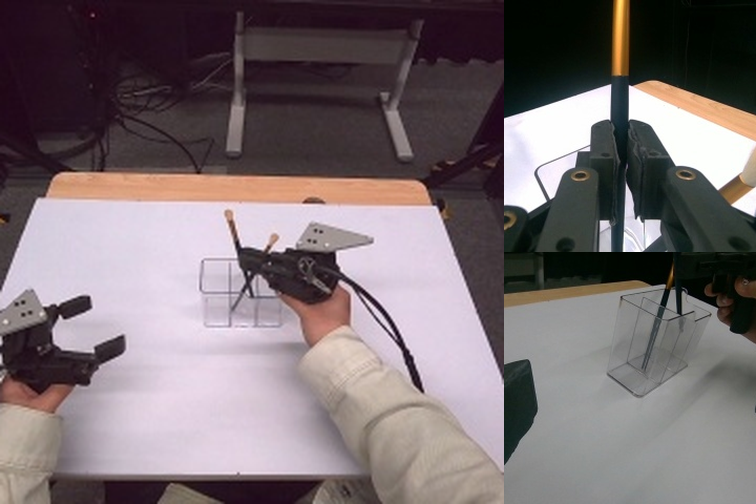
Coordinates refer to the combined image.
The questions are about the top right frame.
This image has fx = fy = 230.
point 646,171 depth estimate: 74 millimetres
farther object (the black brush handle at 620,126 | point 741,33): point 741,33
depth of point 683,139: 353 millimetres
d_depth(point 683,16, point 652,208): 1294 millimetres
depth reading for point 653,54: 1344 millimetres
